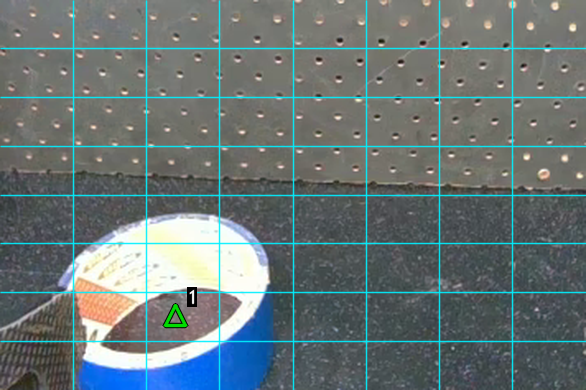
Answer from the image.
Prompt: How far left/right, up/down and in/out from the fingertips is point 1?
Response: left: 8.7 cm, then down: 14.6 cm, then forward: 12.8 cm

